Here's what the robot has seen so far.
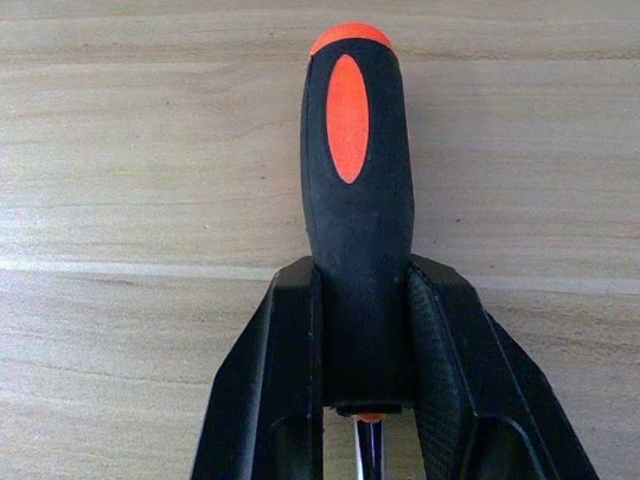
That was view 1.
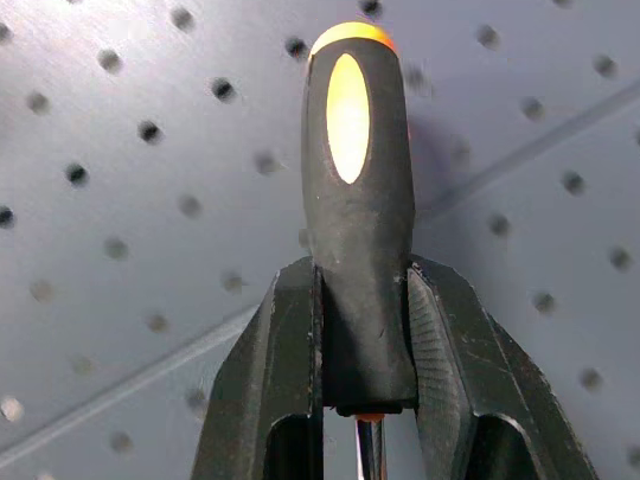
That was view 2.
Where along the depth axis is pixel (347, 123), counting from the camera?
9.1 cm

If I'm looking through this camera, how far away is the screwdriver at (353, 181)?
8.8 cm

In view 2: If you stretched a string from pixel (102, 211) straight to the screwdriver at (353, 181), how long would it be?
10.0 cm

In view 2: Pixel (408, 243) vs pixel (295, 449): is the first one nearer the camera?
no

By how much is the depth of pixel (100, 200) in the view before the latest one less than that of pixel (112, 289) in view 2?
2.4 cm

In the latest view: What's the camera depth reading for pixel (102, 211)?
15.1 cm

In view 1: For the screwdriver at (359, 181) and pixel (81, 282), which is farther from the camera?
pixel (81, 282)

